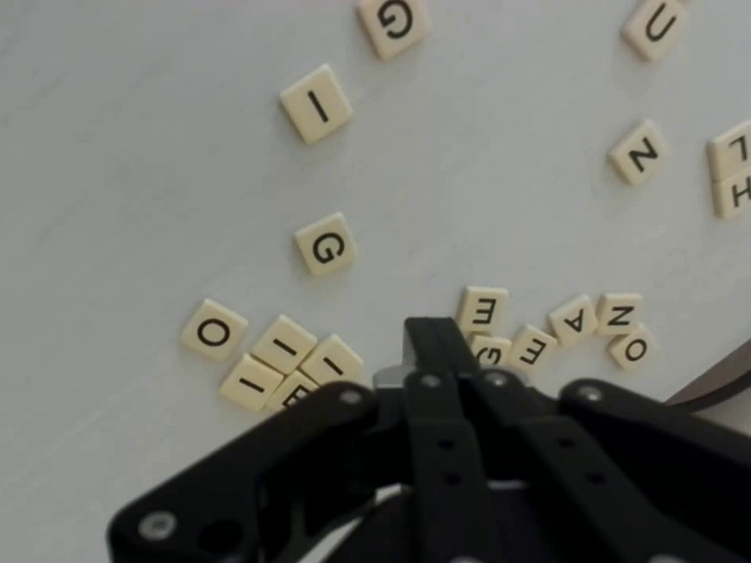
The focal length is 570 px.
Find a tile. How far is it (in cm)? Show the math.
Position in the image: (314, 102)
Edge pixels: (301, 79), (333, 130)
Apparent size = √((333 − 301)² + (130 − 79)²) = 60 px
True size ≈ 1.9 cm
Distance from the camera = focal length × true size / apparent size = 570 × 1.9 / 60 = 18.1 cm
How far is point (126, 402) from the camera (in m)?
0.210
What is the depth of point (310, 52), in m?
0.179
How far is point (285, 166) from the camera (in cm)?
19.1
